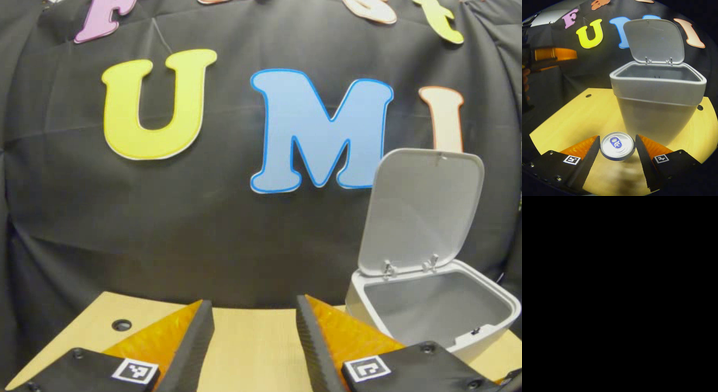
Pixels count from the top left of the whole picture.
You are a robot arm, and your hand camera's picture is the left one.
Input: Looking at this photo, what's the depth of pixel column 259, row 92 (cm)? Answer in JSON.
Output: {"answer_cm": 51.4}
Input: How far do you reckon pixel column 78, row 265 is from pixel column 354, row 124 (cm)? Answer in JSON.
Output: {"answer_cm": 93.6}
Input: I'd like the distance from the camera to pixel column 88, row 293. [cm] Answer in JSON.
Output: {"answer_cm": 65.3}
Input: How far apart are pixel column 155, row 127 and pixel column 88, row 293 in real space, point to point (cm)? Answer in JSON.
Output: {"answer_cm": 68.5}
